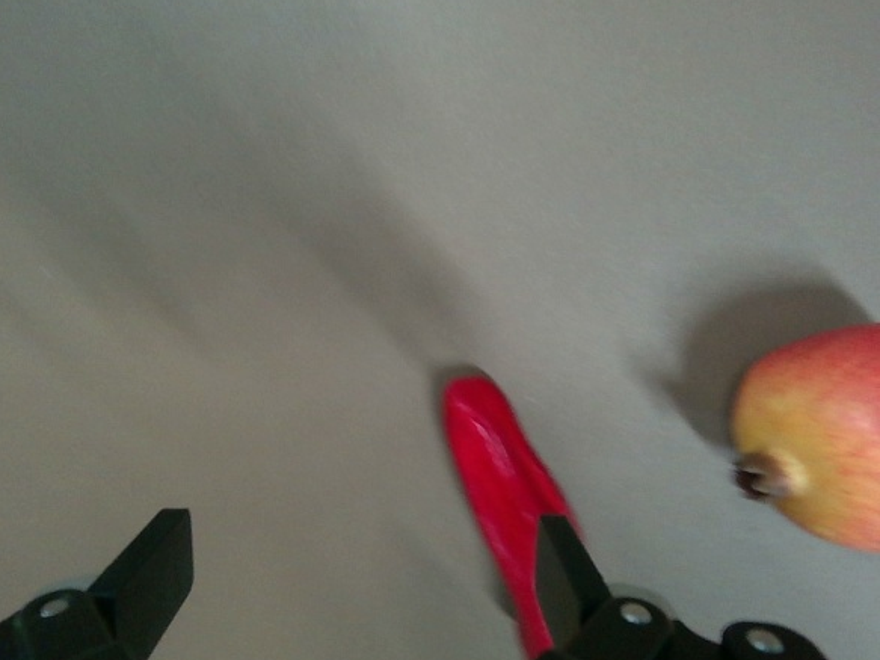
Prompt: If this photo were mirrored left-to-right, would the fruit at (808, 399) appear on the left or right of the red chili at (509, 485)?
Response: Left

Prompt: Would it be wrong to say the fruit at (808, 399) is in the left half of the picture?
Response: Yes

